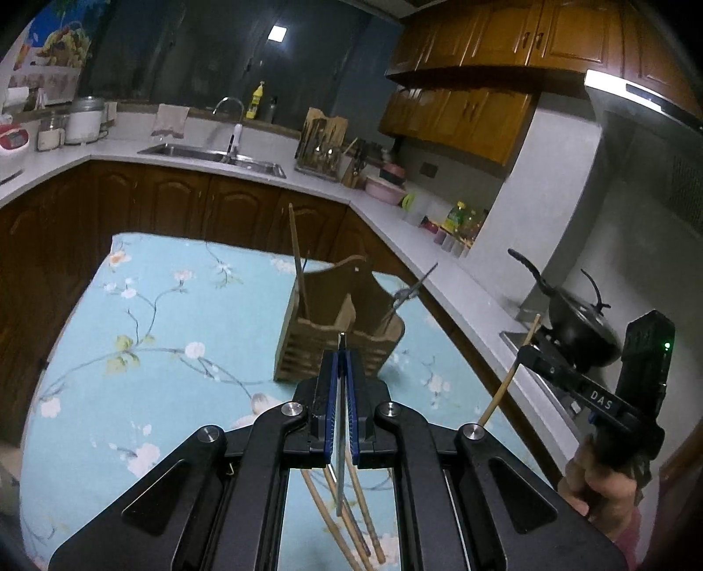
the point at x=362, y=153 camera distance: 1578 mm
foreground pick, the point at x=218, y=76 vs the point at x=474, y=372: the point at x=474, y=372
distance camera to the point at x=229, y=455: 61 mm
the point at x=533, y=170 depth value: 739 mm
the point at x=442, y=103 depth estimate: 1130 mm
